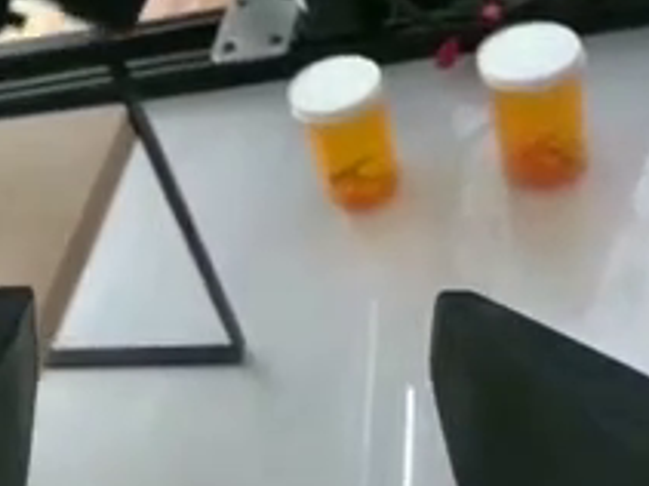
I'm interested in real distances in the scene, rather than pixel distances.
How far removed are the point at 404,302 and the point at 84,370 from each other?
0.513ft

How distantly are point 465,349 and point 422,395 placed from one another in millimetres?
338

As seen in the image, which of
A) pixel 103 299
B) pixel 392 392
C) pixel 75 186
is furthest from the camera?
pixel 103 299

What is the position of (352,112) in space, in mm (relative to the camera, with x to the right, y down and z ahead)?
(11, -62, 479)

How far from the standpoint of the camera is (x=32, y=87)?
652mm

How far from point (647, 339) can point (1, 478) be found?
1.238ft

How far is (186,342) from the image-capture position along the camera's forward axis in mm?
480

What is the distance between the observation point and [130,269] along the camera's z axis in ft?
1.721

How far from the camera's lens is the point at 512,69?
1.540 feet

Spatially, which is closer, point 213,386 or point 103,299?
point 213,386

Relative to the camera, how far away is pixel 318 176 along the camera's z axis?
54.9cm

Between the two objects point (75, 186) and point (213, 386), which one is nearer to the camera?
point (75, 186)

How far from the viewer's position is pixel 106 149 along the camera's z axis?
1.148 ft

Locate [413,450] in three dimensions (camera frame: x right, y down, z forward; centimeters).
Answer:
(3.3, 8.2, 41.6)

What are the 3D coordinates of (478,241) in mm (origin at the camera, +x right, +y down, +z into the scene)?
(69, -2, 490)

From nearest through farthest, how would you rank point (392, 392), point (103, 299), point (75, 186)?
1. point (75, 186)
2. point (392, 392)
3. point (103, 299)

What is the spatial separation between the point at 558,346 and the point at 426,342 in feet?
1.182

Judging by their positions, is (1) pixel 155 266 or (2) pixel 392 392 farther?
(1) pixel 155 266

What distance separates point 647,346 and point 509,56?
14.2cm

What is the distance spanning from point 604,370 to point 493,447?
0.013 meters

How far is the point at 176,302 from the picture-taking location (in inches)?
19.68

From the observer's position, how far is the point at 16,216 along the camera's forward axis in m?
0.333

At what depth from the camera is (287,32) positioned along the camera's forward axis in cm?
61.8
